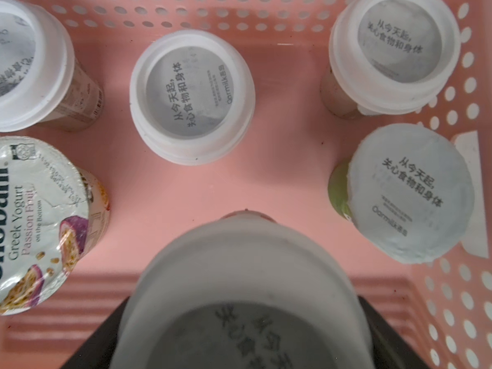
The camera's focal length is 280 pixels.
The up/down offset of the small yogurt jar at (x=193, y=87) from the tool axis, in the end effector's frame, is 4.7 cm up.
The fingertips would draw level with the Chobani cup at (x=17, y=218) after a forward move of 6.5 cm.
Measured left/right from the fingertips, the small yogurt jar at (x=193, y=87) sits 2.9 cm to the left.
The distance between the lens and the small yogurt jar at (x=193, y=87) is 16.0 cm.
